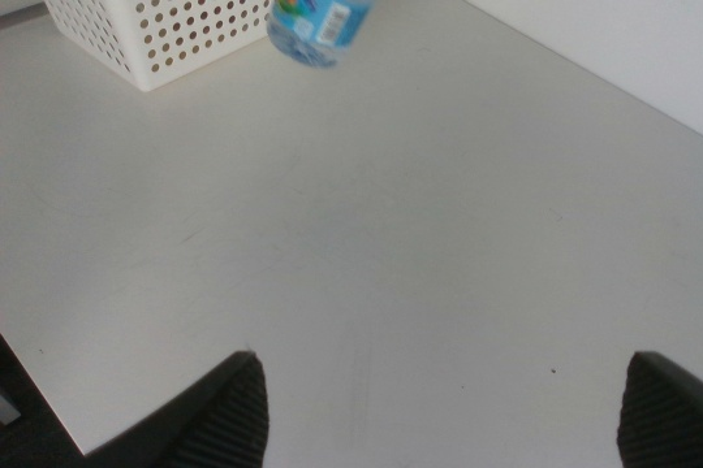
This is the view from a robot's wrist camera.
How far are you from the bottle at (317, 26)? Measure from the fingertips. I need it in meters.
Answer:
Around 0.346 meters to the bottle at (317, 26).
